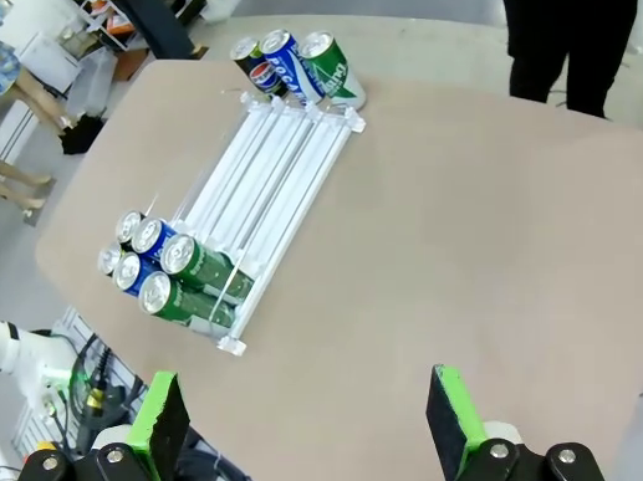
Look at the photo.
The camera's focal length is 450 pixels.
Quick one: depth of the spot at column 306, row 26 in cm? Don't use digits.

two hundred twenty-nine centimetres

Quick one: depth of the spot at column 295, row 185 in cm? Don't use digits.

sixty-six centimetres

Quick one: depth of the spot at column 27, row 65 in cm? Don't use digits.

three hundred fifteen centimetres

Quick one: depth of the spot at column 496, row 384 in cm? Don't use digits.

forty-four centimetres

Quick one: depth of the spot at column 498, row 332 in cm? Don't use digits.

forty-six centimetres

Quick one: depth of the spot at column 511, row 373 in cm? Don't use digits.

forty-four centimetres

